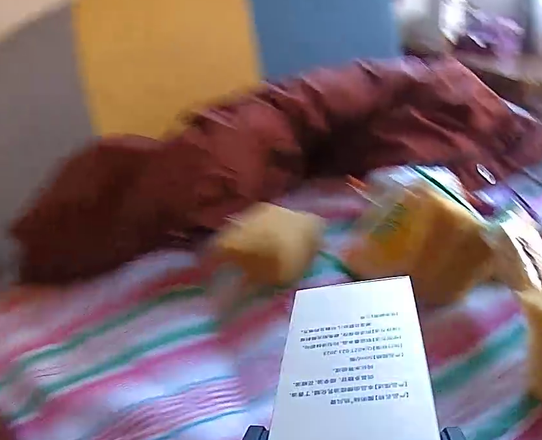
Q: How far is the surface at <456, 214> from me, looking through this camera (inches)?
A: It's 9.8 in away.
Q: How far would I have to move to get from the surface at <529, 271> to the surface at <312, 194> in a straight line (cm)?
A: roughly 24.1 cm
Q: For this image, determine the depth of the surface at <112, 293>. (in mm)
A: The depth is 338 mm.
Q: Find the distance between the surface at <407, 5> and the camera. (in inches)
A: 42.9 in from the camera.
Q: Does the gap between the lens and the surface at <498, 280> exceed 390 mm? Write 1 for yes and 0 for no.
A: 0
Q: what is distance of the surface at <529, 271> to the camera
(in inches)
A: Approximately 8.9 in.
